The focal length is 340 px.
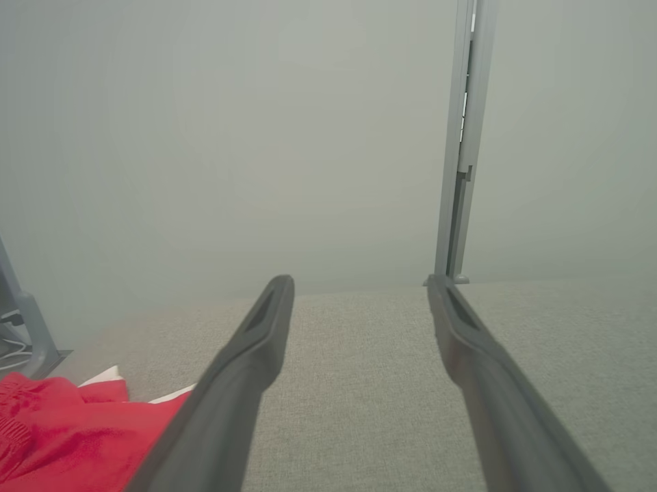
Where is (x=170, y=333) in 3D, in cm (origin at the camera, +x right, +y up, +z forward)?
(-18.2, -10.2, 41.5)

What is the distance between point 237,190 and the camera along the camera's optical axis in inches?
28.19

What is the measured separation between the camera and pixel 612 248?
30.14 inches

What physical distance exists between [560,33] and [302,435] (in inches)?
31.66

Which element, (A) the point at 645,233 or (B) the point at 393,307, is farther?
(A) the point at 645,233

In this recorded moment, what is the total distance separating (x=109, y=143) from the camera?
68.0 cm

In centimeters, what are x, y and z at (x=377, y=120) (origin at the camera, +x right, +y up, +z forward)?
(9.8, 25.0, 66.1)

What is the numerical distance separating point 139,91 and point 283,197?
32.3 centimetres

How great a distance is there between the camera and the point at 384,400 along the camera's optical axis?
277 mm

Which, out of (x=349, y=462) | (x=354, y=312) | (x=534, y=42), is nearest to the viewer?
(x=349, y=462)

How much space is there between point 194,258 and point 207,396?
0.756 m

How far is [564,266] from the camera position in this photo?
78.6 centimetres

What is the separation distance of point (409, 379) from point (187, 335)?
0.841ft

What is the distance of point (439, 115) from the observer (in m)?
0.656

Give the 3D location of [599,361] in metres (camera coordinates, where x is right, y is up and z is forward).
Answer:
(0.259, -0.112, 0.295)

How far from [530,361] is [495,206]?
1.672 ft

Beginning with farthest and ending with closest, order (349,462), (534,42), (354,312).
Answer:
(534,42) > (354,312) > (349,462)

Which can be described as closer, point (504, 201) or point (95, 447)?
point (95, 447)

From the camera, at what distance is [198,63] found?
0.625 meters

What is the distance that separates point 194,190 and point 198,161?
0.062m

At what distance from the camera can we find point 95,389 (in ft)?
0.983

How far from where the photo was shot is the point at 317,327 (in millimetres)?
392

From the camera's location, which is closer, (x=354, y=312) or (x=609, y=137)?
(x=354, y=312)
